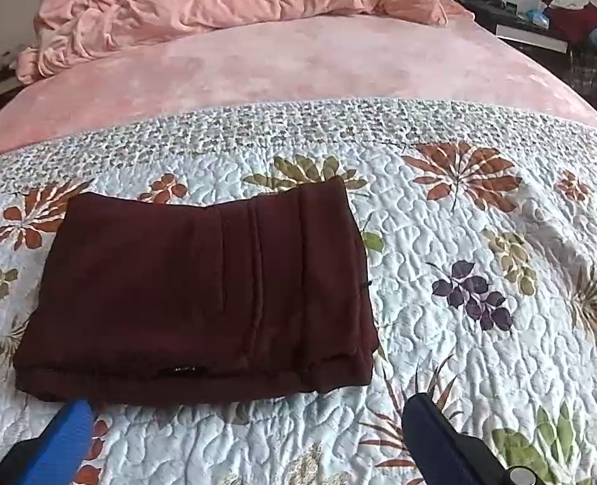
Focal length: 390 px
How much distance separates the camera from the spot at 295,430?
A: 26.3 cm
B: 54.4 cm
A: 26.3 cm
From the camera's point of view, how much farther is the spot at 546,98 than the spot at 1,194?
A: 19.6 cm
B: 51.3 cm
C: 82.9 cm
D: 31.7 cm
A: 19.6 cm
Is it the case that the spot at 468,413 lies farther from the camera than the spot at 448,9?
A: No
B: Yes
A: No
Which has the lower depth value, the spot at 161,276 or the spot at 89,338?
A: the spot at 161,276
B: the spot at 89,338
B: the spot at 89,338
